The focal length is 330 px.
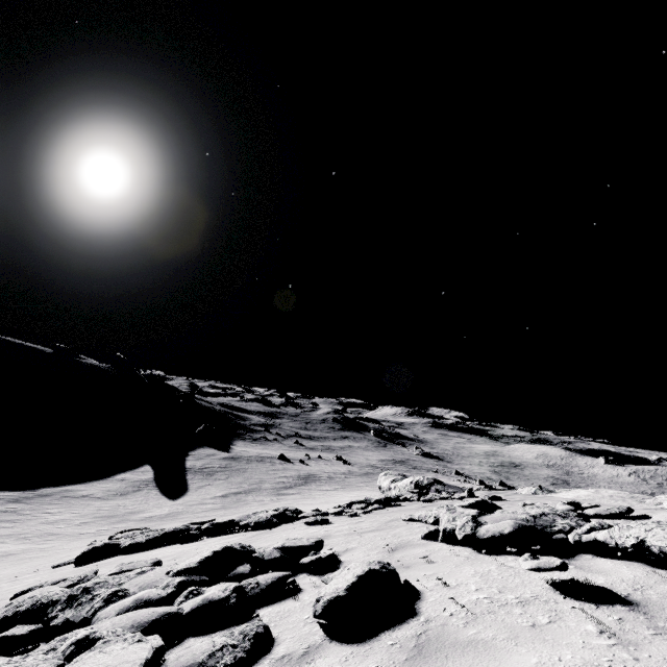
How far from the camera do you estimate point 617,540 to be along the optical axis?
4680 millimetres

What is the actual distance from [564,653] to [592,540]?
3.46 m

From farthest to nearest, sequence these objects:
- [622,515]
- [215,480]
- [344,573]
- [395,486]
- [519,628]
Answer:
[215,480]
[395,486]
[622,515]
[344,573]
[519,628]

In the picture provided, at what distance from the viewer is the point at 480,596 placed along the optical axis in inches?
148

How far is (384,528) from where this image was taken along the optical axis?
914cm

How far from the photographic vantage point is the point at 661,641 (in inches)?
105

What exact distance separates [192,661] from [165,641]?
131 centimetres

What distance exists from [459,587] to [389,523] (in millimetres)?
6483

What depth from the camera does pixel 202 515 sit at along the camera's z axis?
98.3 ft

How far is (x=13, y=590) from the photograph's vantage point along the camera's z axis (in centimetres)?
916

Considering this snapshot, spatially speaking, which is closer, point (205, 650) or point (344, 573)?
point (205, 650)

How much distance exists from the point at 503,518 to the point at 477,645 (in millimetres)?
3995

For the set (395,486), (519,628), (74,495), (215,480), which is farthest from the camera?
(215,480)

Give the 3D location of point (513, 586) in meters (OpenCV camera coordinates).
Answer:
(2.17, 3.05, 4.03)

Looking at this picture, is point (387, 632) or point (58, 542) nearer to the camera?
point (387, 632)

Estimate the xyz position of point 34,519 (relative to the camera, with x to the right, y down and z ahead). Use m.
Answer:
(-25.19, 15.70, 28.14)

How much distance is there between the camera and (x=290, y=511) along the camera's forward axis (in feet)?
47.1

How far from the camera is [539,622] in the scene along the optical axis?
3084mm

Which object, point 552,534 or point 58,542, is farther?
point 58,542

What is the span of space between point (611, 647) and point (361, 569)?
2.47 meters

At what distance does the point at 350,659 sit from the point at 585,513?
8.88m

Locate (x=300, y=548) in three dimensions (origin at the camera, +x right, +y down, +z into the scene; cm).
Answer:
(-64, 421, 653)

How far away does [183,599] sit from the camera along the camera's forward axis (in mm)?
4789
